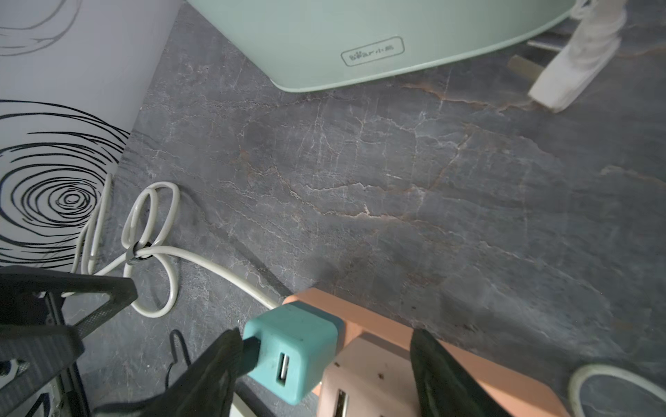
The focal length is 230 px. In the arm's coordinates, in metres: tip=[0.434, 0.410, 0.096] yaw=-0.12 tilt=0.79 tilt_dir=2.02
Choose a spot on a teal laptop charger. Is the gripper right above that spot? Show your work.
Teal laptop charger: at (299, 347)
Where the gripper would land: (381, 304)
Offset right in the picture ≈ -0.014 m
Offset up in the picture ≈ -0.005 m
Picture right, in the arm's axes = (cos(yaw), sin(yaw)) = (cos(-0.12), sin(-0.12)) = (0.993, -0.120)
Picture up, in the arm's axes = (-sin(yaw), cos(yaw)) = (0.120, 0.993)
Move = offset right * picture right + offset up * picture up = -0.014 * (0.993, -0.120) + (-0.005) * (0.120, 0.993) = (-0.015, -0.003) m
Target = tip + move = (0.434, 0.410) + (-0.015, -0.003) = (0.419, 0.407) m
Distance to move = sqrt((-0.015)^2 + (-0.003)^2) = 0.015 m
Lined up (within 0.02 m)? 0.015 < 0.02, so yes
